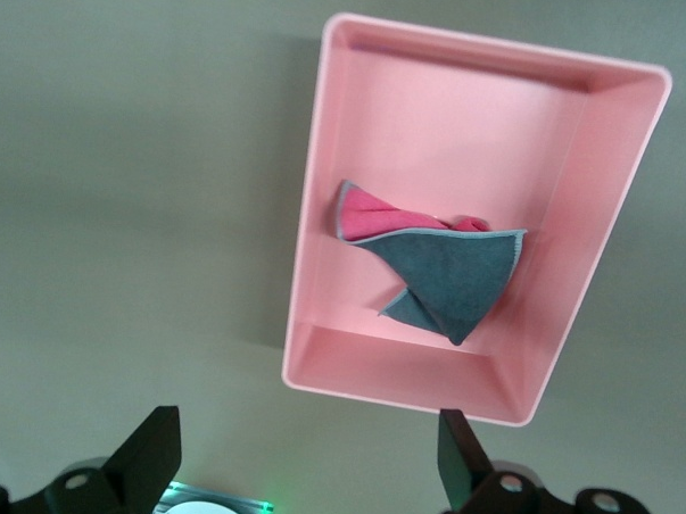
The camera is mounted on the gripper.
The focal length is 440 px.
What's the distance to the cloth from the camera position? 44.0 centimeters.
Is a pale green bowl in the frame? No.
